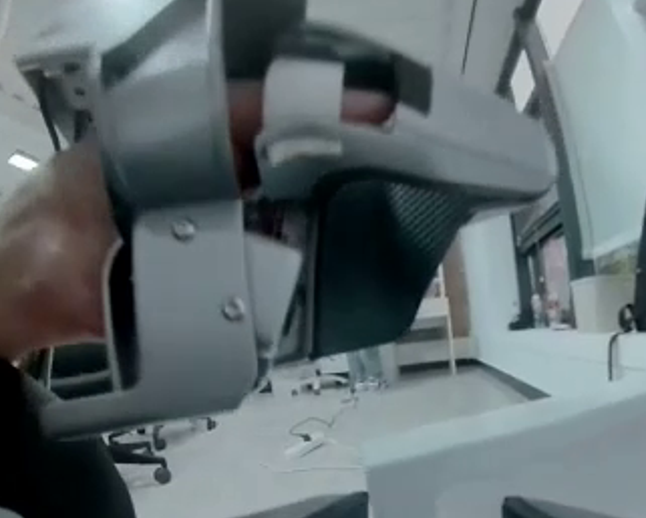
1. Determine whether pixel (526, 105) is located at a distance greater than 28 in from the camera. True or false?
true
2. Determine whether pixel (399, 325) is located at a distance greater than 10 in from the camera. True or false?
false
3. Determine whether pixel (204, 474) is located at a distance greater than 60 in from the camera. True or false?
false
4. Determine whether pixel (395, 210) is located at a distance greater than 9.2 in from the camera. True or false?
false
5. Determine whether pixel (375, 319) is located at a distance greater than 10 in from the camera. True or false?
false
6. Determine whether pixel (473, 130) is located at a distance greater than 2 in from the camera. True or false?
true
